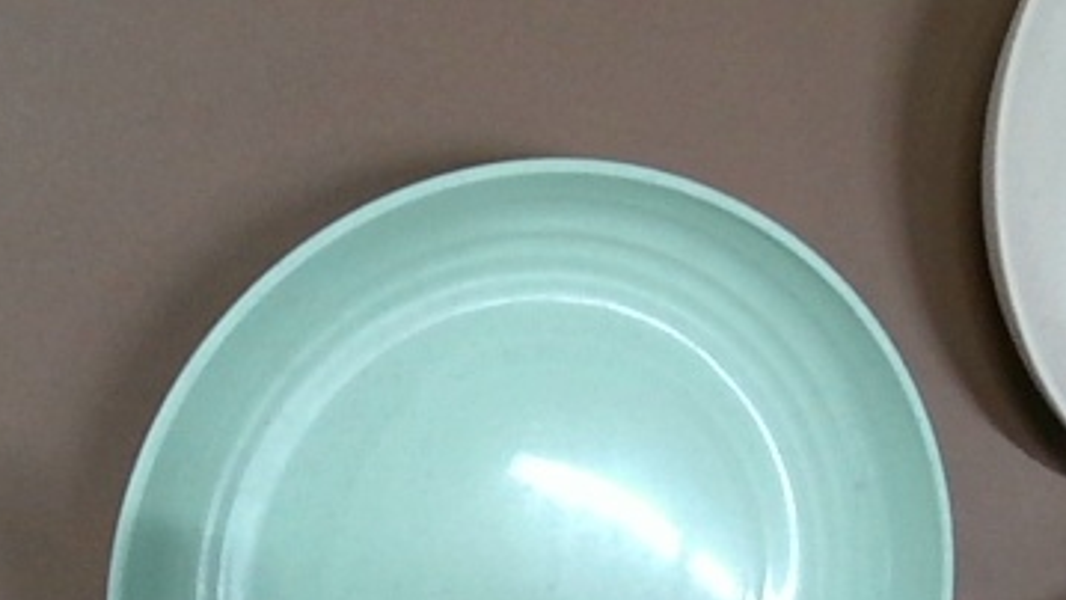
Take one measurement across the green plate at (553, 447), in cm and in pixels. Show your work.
Actual size ≈ 19.3 cm
Opposite edges: (122, 518), (950, 553)
Size in pixels = √((950 − 122)² + (553 − 518)²) = 829 px
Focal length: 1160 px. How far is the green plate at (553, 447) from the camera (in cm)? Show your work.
Distance = focal length × actual size / size in pixels = 1160 × 19.3 / 829 = 27.0 cm
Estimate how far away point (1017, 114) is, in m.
0.30
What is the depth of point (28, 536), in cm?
24.5
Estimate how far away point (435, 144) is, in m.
0.27
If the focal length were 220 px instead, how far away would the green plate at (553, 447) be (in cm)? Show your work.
Distance = focal length × actual size / size in pixels = 220 × 19.3 / 829 = 5.1 cm
